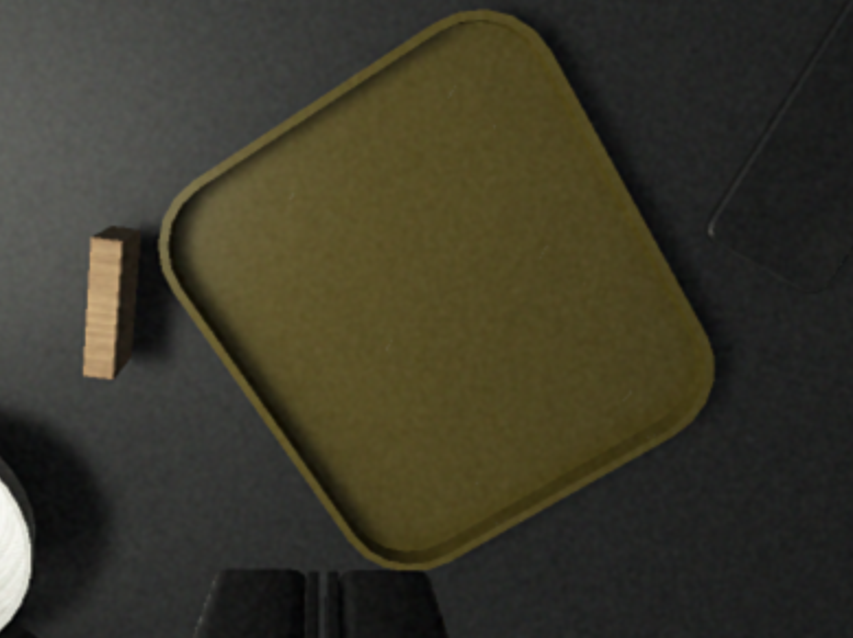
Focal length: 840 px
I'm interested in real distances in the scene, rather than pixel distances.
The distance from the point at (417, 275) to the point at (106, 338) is 6 inches.
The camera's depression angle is 74°.
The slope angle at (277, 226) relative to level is 0°.
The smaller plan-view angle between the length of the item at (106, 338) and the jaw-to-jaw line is 84°.
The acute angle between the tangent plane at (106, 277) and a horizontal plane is 1°.
